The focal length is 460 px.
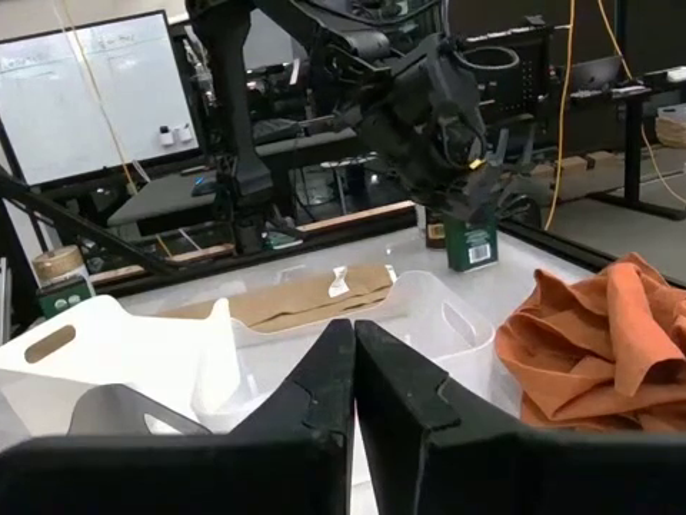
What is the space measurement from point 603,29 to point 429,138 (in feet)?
10.42

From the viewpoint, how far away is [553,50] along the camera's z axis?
2.61 m

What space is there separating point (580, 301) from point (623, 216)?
126.35 inches

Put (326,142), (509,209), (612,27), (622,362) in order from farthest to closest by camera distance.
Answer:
(612,27)
(326,142)
(509,209)
(622,362)

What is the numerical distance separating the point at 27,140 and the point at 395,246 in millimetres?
3299

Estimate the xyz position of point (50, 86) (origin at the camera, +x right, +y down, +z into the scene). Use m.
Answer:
(-1.963, -1.146, 2.981)

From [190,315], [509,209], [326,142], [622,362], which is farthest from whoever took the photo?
[326,142]

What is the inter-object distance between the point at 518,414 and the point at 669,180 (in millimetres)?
3990

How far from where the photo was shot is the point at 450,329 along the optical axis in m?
0.47

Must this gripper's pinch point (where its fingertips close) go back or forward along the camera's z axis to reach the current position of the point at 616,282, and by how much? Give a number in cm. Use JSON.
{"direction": "forward", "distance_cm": 23.4}

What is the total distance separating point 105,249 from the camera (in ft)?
2.45

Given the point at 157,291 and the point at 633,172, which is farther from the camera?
the point at 633,172

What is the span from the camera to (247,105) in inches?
26.21

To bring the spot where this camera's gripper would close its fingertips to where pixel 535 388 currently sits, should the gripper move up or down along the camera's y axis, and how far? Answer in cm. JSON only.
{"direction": "down", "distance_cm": 6.6}

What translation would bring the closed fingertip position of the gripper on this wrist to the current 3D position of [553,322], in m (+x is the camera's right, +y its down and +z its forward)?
(0.162, 0.032, 0.268)

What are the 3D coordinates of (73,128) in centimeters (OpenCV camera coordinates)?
(-186.2, -89.3, 308.1)

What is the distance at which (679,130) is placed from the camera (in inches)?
146.78

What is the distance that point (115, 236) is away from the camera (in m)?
0.74

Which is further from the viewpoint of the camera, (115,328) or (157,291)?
(157,291)

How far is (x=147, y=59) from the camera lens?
10.320 feet

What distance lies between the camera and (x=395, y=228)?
0.80m

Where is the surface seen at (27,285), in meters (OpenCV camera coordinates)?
(-0.491, 0.044, 0.688)

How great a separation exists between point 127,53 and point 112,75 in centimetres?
18.3

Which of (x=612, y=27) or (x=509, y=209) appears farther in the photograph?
(x=612, y=27)

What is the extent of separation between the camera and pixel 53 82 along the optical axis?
9.769ft

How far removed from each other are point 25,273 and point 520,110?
2.37 m

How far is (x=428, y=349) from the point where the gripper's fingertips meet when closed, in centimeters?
34.6
